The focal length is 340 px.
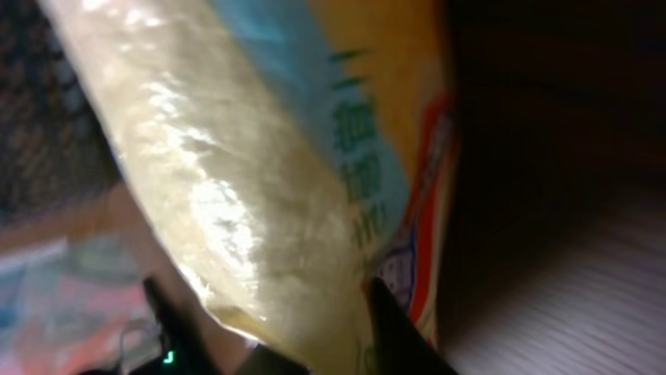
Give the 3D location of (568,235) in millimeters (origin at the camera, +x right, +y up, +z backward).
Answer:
(71, -15, -100)

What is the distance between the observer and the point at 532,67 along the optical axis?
9.7 cm

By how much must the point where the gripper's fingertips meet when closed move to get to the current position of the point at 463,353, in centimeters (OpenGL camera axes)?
(5.5, -3.4, -4.4)

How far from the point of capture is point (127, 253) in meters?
0.94

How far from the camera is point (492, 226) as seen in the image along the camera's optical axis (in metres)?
0.12

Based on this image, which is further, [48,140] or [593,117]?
[48,140]

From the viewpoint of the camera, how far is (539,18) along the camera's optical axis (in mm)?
93

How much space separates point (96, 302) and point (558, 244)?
44.69 inches

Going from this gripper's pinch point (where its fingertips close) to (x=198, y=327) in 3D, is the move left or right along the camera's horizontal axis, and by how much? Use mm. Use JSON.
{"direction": "left", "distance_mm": 179}

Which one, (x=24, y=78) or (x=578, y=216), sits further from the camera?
(x=24, y=78)

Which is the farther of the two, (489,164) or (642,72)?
(489,164)

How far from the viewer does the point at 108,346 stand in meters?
0.99

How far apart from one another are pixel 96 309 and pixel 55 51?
81.3cm

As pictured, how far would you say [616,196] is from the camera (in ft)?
0.29

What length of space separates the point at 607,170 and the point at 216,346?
440mm

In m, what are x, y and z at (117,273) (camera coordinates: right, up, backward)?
(-0.597, -0.245, -0.938)

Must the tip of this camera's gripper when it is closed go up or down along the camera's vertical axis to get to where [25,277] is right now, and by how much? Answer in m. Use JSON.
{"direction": "down", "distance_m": 0.185}

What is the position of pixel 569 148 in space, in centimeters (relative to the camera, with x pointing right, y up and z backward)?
(6.8, 1.1, -9.4)

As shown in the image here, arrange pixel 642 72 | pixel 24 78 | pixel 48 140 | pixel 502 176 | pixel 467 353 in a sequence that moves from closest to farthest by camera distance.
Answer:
pixel 642 72 < pixel 502 176 < pixel 467 353 < pixel 24 78 < pixel 48 140

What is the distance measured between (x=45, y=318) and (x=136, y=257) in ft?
1.33

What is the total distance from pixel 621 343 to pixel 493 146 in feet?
0.22

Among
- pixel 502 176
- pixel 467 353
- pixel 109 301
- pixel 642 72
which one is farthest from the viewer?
pixel 109 301

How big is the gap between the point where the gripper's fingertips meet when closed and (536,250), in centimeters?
6.9

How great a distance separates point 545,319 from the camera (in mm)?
111

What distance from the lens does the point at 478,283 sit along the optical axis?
0.13 metres

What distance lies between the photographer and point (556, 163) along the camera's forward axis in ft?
0.32

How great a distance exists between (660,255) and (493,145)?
5.0cm
